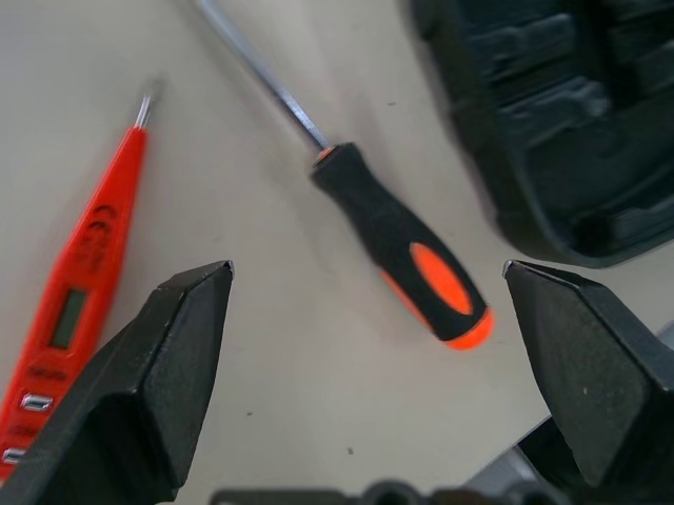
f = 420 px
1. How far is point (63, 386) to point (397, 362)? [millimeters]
103
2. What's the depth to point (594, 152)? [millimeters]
162
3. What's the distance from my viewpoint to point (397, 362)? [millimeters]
148
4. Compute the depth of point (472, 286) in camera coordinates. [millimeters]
151
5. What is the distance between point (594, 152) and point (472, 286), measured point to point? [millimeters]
74
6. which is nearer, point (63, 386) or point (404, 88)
point (63, 386)
